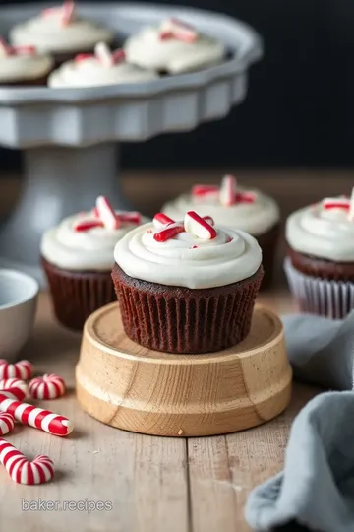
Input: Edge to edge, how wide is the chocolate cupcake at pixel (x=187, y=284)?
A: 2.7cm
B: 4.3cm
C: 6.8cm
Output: C: 6.8cm
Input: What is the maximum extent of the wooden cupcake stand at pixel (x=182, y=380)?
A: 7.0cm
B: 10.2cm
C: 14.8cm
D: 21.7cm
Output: B: 10.2cm
